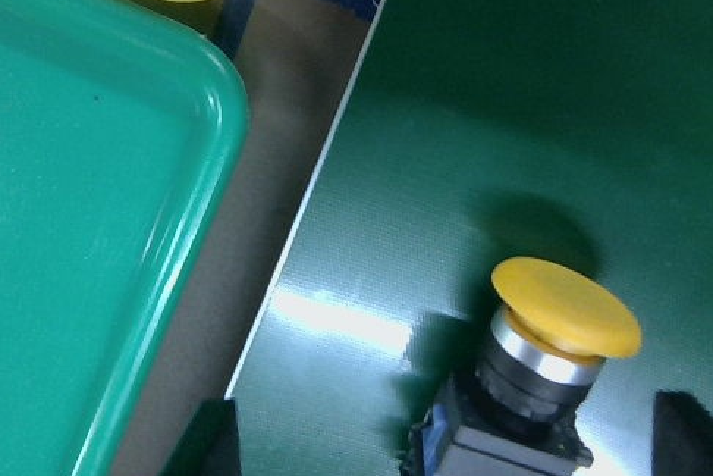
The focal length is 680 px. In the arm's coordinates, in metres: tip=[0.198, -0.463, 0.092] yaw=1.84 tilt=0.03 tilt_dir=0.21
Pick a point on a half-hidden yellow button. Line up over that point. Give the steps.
Half-hidden yellow button: at (552, 363)
Where the gripper would land: (435, 375)
Error right in the image ≈ 0.027 m
Error up in the image ≈ 0.010 m
Image right, in the arm's axes = (cos(yaw), sin(yaw)) = (cos(1.84), sin(1.84)) = (-0.266, 0.964)
Image up, in the arm's axes = (-sin(yaw), cos(yaw)) = (-0.964, -0.266)
Move = error right · image right + error up · image up = 0.027 · (-0.266, 0.964) + 0.010 · (-0.964, -0.266) = (-0.017, 0.023) m
New position = tip + move = (0.198, -0.463) + (-0.017, 0.023) = (0.181, -0.440) m
Distance to move = √((-0.017)² + 0.023²) = 0.029 m
Lined up before moving (within 0.02 m)? 0.029 ≥ 0.02, so no
